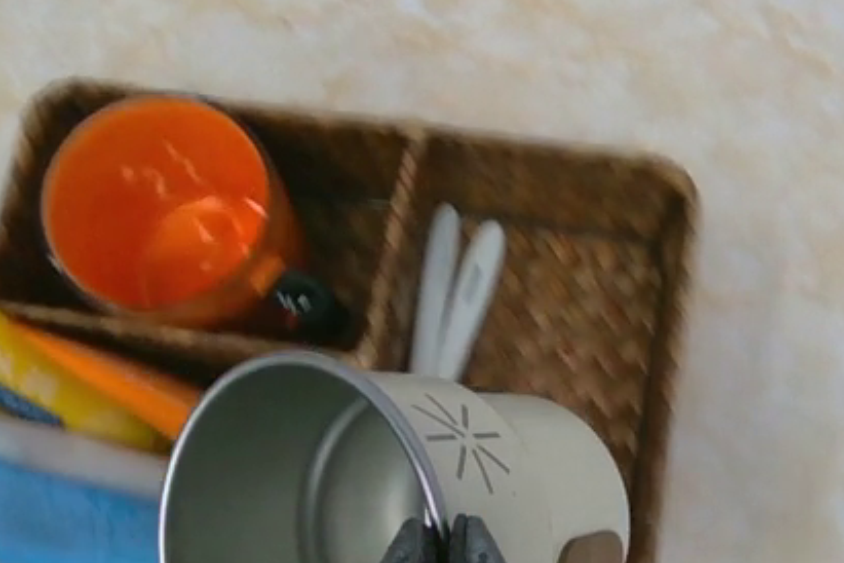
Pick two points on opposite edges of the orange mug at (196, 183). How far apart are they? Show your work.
Physical size ≈ 8.8 cm
Endpoints: (187, 325), (202, 103)
Size in the image = sqrt((202 - 187)^2 + (325 - 103)^2) = 223 px
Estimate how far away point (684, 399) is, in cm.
39.4
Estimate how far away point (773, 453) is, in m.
0.388
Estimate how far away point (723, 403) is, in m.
0.393
